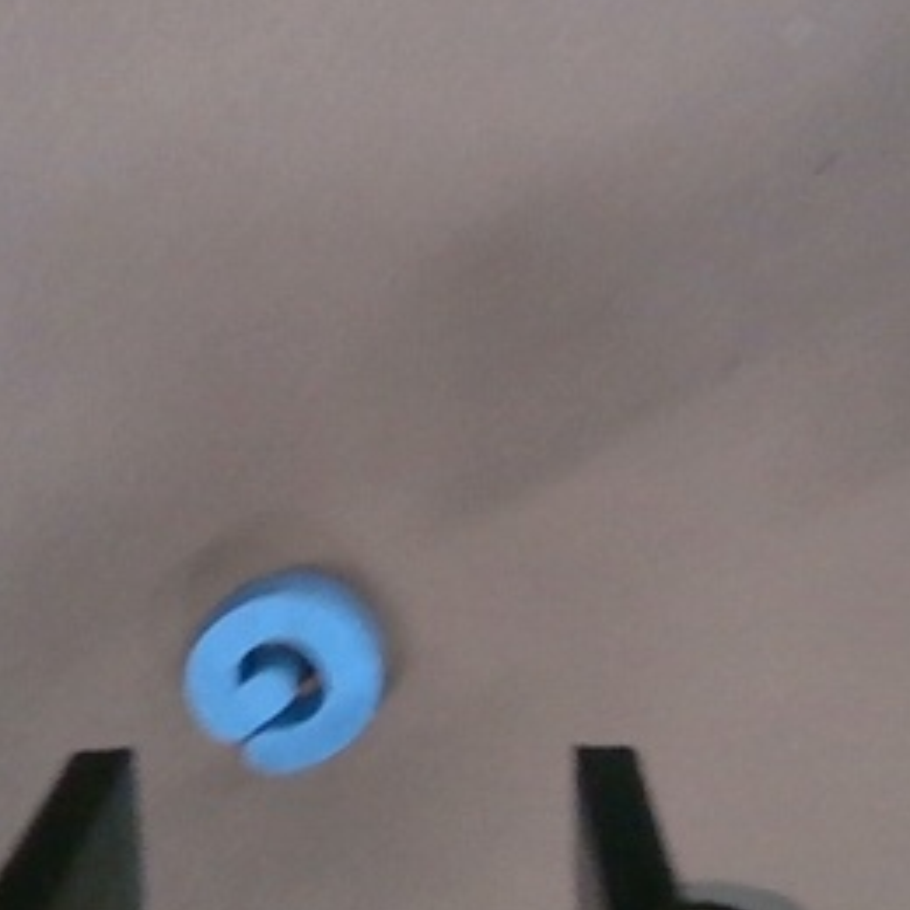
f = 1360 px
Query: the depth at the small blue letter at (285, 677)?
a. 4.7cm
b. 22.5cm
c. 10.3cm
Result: b
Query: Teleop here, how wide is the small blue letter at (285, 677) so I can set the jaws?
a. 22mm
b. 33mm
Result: b
